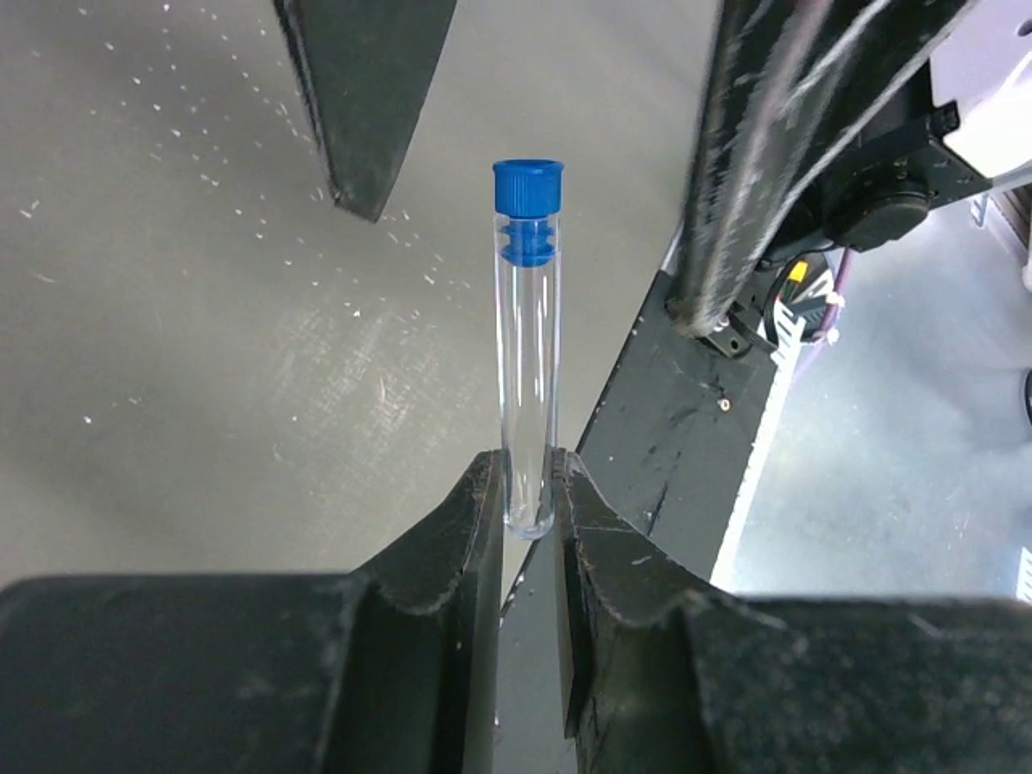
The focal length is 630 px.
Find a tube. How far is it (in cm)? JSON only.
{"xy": [529, 324], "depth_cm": 12.5}
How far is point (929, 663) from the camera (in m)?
0.031
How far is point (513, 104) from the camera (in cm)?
35.0
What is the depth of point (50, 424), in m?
0.222
